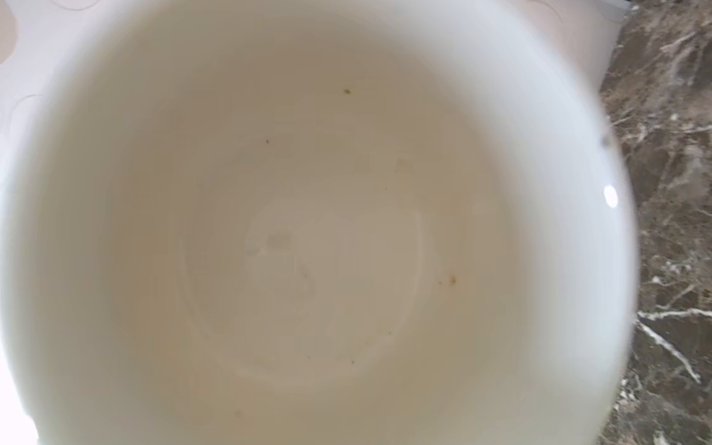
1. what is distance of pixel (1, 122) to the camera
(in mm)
651 mm
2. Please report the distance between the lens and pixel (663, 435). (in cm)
32.7 cm
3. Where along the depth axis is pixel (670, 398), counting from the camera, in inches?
13.2 in
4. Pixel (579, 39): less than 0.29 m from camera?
no
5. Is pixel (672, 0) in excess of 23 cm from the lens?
yes
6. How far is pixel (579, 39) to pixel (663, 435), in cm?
54.6 cm
